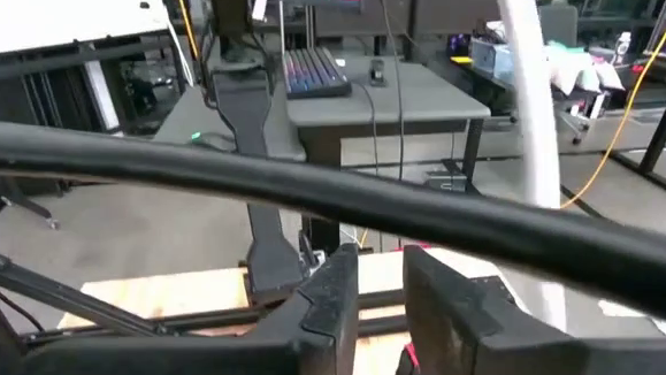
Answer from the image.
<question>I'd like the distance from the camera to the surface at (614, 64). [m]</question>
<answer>~2.14 m</answer>
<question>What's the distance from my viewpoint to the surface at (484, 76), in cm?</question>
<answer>~205 cm</answer>
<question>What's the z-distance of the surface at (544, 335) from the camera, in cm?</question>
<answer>~6 cm</answer>
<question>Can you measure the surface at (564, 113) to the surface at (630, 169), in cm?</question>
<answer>~86 cm</answer>
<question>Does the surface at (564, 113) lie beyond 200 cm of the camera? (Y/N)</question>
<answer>Y</answer>
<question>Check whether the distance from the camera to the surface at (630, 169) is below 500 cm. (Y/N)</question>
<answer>Y</answer>
